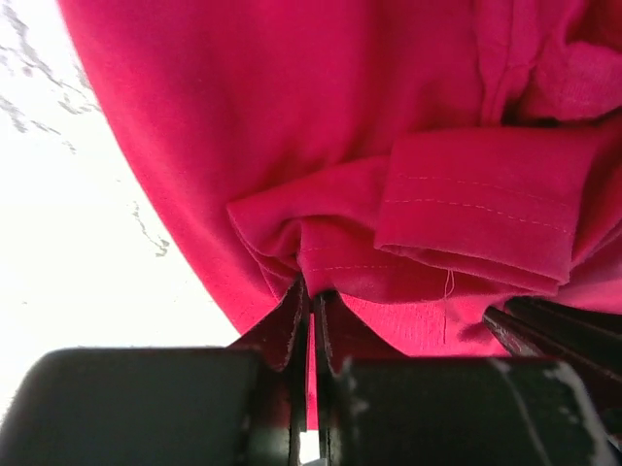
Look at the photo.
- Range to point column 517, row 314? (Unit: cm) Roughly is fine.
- 15 cm
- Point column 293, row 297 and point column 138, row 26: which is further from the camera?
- point column 293, row 297
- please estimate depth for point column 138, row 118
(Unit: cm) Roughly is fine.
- 11 cm
